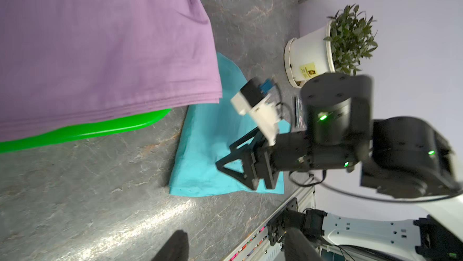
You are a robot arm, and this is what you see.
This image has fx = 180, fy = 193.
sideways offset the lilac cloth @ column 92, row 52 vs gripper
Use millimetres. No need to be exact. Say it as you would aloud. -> ninety-eight millimetres to the left
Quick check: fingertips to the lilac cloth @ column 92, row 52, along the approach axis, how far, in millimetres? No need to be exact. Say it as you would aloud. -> seventy-three millimetres
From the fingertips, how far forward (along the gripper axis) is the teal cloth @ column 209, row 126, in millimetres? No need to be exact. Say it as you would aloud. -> two hundred forty-seven millimetres
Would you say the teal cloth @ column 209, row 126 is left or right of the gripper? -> left
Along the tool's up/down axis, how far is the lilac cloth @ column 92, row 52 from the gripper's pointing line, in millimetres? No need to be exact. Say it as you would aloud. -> eighty-two millimetres up
